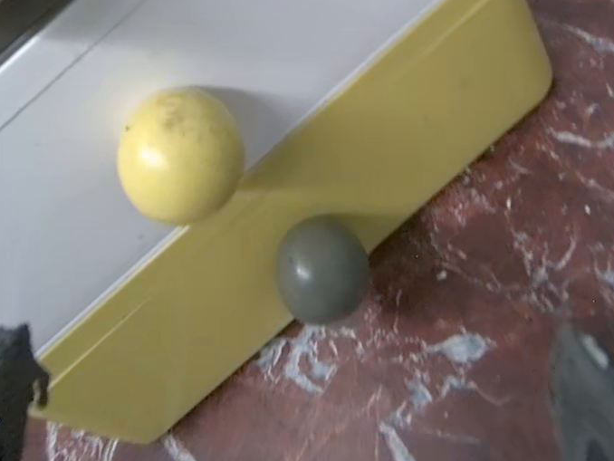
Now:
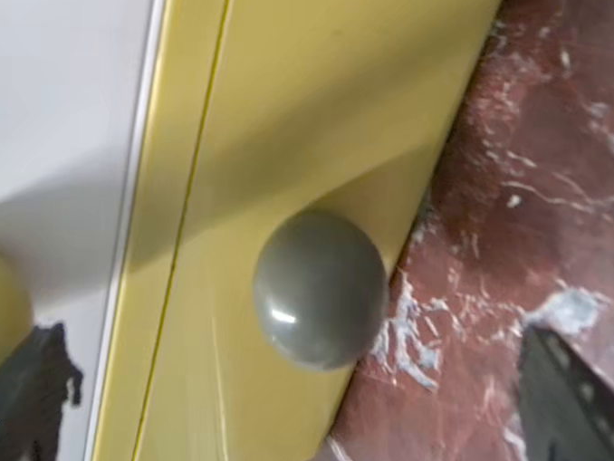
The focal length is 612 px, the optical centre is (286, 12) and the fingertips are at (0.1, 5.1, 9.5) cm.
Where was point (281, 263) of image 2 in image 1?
[317, 238]
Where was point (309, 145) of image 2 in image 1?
[364, 174]
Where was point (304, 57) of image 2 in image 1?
[405, 120]
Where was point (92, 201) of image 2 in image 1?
[271, 126]
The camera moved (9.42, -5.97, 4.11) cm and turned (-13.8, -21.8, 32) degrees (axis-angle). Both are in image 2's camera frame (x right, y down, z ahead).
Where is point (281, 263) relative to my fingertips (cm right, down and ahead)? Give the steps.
In image 1: (317, 238)
Lens distortion: small
Without the rotation = (317, 238) rotated by (13.8, 21.8, -32) degrees = (636, -16)
Disparity in x = 636 − 281 = 355 px
Pixels from centre = 636 − 286 = 350 px
Depth = (focal length × move right − pixels from centre × move ahead) / disparity = (612 × 9.42 − 350 × 4.11) / 355 = (5765.04 − 1438.5) / 355 = 4326.54 / 355 = 12.2 cm
Right of the camera ≈ -0.1 cm
Down from the camera ≈ 4.7 cm
From the fingertips = (right, down, depth) − fingertips = (-0.1, 4.7, 12.2) − (0.1, 5.1, 9.5) = (-0.2, -0.4, 2.7) cm
Would closing now pinch that exact spot? no
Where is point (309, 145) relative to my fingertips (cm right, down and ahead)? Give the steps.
In image 1: (364, 174)
Lens distortion: small
Without the rotation = (364, 174) rotated by (13.8, 21.8, -32) degrees = (655, -102)
Disparity in x = 655 − 309 = 346 px
Pixels from centre = 655 − 286 = 369 px
Depth = (focal length × move right − pixels from centre × move ahead) / disparity = (612 × 9.42 − 369 × 4.11) / 346 = (5765.04 − 1516.59) / 346 = 4248.45 / 346 = 12.3 cm
Right of the camera ≈ 0.5 cm
Down from the camera ≈ 2.5 cm
From the fingertips = (right, down, depth) − fingertips = (0.5, 2.5, 12.3) − (0.1, 5.1, 9.5) = (0.4, -2.6, 2.8) cm
Would closing now pinch that exact spot? no
